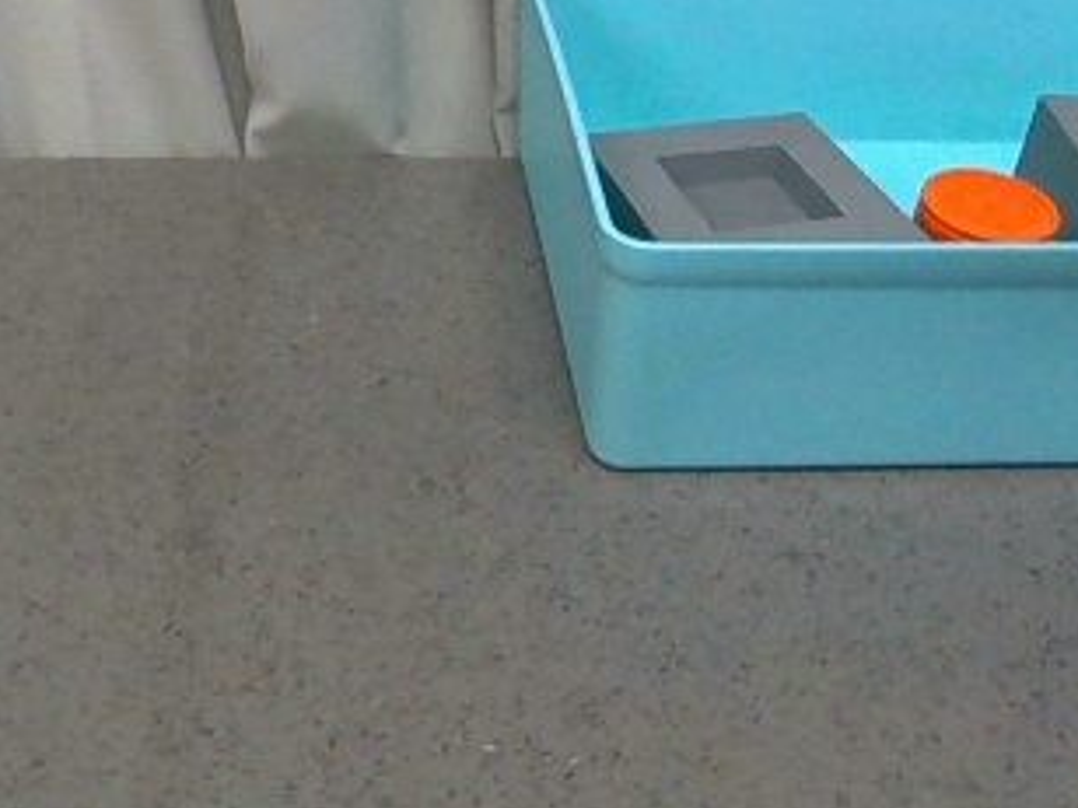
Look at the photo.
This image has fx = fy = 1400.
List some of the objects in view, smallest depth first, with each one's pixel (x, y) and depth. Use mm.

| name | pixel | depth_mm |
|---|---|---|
| gray block with square recess | [757, 176] | 504 |
| orange cylinder | [957, 204] | 508 |

